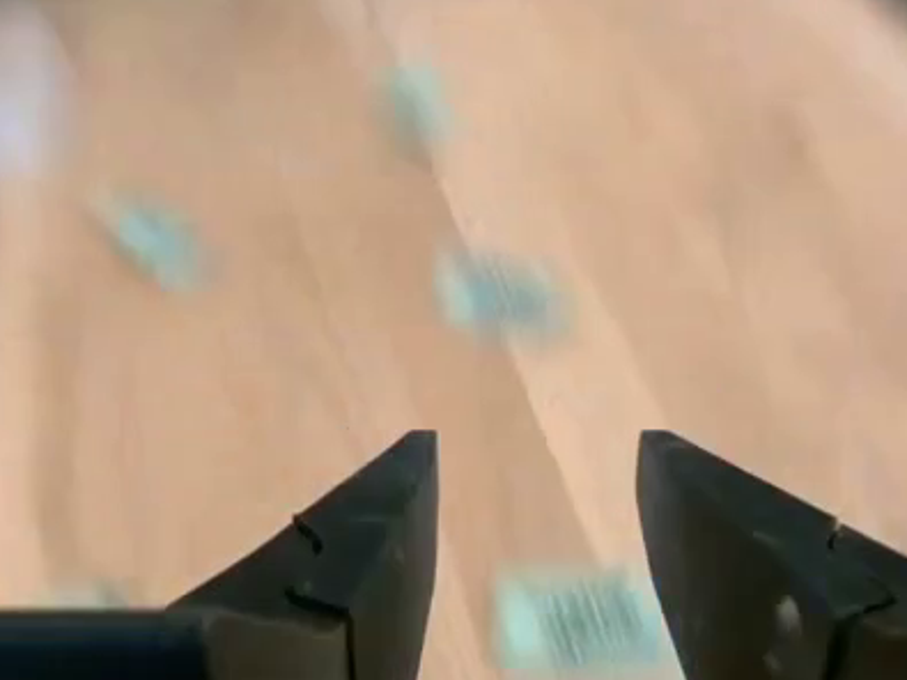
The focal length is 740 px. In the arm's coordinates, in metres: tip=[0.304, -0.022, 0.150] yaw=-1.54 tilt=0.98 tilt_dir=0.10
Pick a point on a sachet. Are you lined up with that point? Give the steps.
Sachet: pixel (579, 619)
Going straight down, the gripper lands at: (544, 674)
Offset right in the image ~ 0.013 m
Offset up in the image ~ 0.017 m
Image right, in the arm's axes = (cos(yaw), sin(yaw)) = (cos(-1.54), sin(-1.54)) = (0.031, -1.000)
Image up, in the arm's axes = (-sin(yaw), cos(yaw)) = (1.000, 0.031)
Move = offset right * image right + offset up * image up = 0.013 * (0.031, -1.000) + 0.017 * (1.000, 0.031) = (0.017, -0.012) m
New position = tip + move = (0.304, -0.022) + (0.017, -0.012) = (0.321, -0.034) m
Length of the move = sqrt(0.017**2 + (-0.012)**2) = 0.021 m
Lined up (within 0.02 m)? 0.021 >= 0.02, so no
